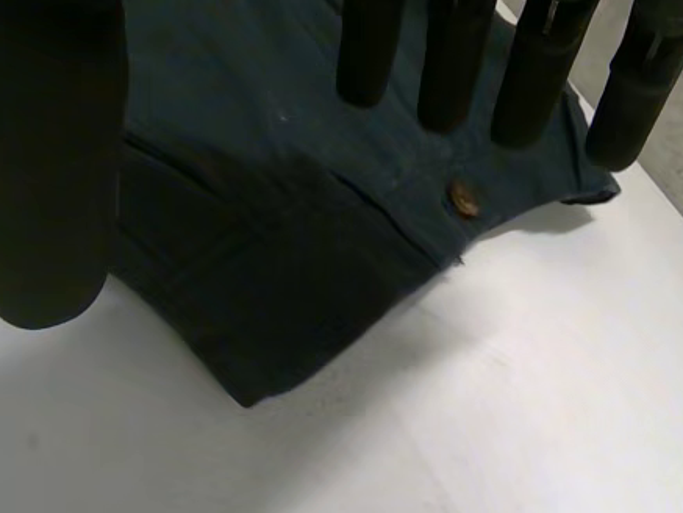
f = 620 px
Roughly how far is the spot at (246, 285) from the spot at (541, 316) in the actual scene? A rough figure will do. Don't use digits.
Sixteen centimetres
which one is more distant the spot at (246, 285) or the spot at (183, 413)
The spot at (246, 285)
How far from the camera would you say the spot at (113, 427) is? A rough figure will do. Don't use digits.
Fourteen centimetres
